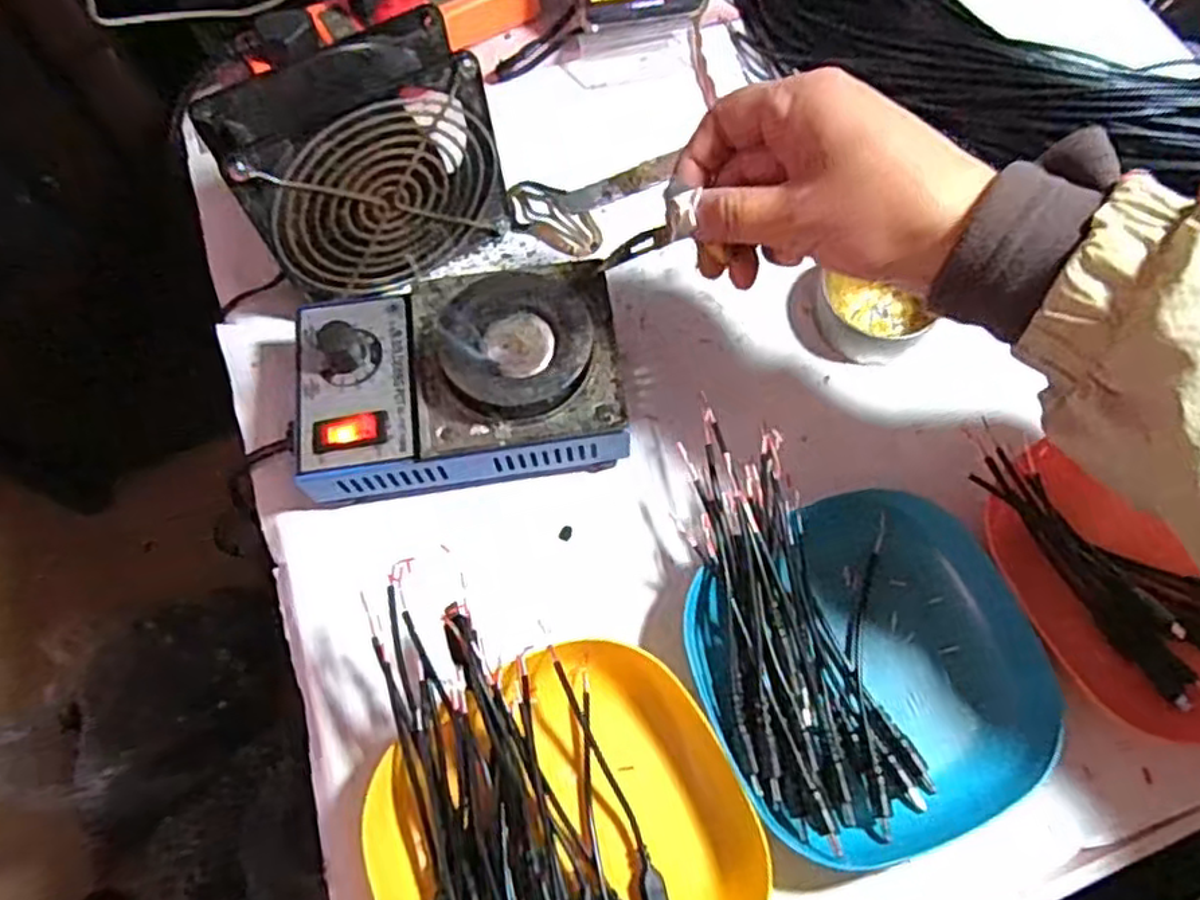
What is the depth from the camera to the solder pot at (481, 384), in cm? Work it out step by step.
Edge pixels: (296, 406), (617, 360)
Actual size across the line of sight: about 15.4 cm
Size in pixels = sqrt((617 - 296)^2 + (406 - 360)^2) = 324 px
Focal length: about 830 px
Depth = focal length * actual size / size in pixels = 830 * 15.4 / 324 = 39.5 cm
